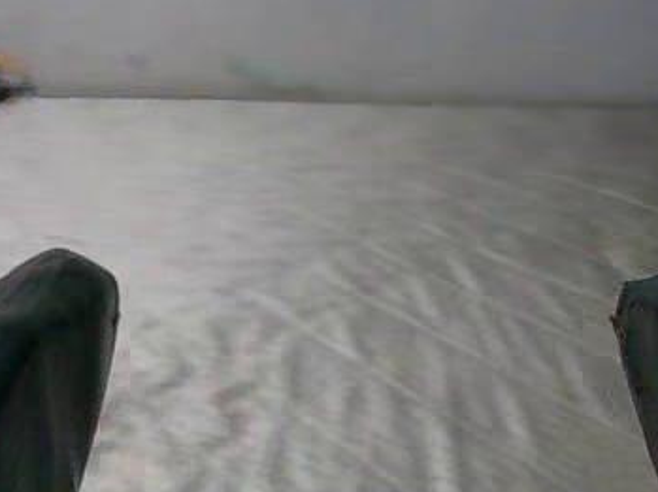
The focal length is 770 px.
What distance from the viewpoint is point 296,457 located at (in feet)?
2.112

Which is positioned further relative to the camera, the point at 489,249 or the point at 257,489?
the point at 489,249

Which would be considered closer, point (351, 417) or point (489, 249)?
point (351, 417)

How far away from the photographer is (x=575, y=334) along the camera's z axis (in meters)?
0.808

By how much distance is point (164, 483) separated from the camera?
24.18 inches

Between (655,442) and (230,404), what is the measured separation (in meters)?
0.629

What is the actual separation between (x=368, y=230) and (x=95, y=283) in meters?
0.907

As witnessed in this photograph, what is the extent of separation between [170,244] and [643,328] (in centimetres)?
88.8

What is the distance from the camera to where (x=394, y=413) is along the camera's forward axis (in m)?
0.694

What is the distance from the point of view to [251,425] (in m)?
0.677

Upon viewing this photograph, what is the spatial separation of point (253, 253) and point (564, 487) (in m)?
0.464

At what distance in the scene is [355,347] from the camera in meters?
0.777

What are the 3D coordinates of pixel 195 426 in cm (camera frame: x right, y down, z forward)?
(-11.9, 16.0, 67.3)

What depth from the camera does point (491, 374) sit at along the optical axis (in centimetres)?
74.7

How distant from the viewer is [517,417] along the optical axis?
69.4 centimetres

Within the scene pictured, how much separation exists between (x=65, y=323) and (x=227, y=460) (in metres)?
0.587

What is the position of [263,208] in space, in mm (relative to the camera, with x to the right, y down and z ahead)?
(-91, -51, 1048)

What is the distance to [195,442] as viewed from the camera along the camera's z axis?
65.7 centimetres

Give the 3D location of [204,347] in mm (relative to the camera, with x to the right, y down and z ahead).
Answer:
(-126, 103, 771)

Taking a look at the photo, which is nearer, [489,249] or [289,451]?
[289,451]

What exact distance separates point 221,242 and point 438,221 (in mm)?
288
